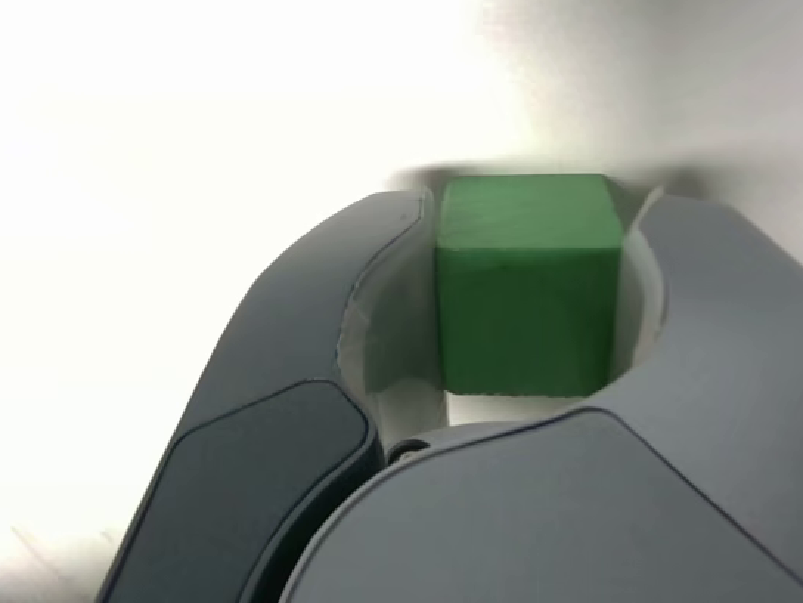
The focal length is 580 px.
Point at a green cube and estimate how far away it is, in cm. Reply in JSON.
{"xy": [529, 247], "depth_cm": 11.3}
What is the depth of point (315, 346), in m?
0.080
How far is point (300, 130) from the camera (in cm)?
15.1
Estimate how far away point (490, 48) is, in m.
0.135
